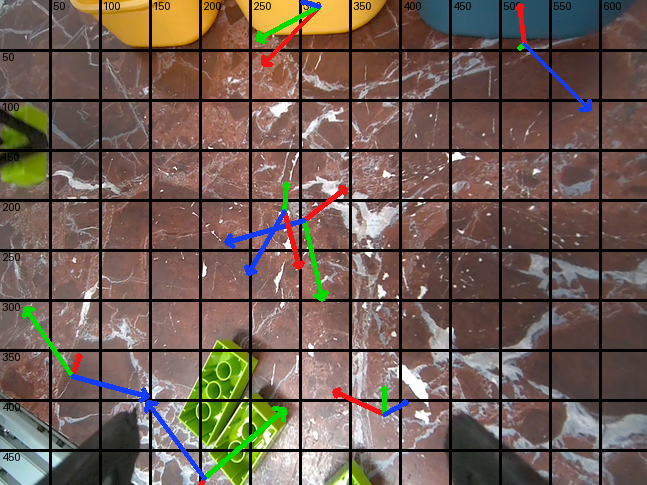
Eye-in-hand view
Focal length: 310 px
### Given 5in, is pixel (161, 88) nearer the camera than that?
no

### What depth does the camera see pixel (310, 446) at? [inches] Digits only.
8.9

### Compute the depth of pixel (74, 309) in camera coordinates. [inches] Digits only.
11.8

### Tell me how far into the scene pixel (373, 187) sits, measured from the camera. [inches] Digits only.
10.2

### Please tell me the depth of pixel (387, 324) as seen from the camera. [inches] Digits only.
9.2

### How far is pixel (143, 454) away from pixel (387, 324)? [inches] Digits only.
9.1

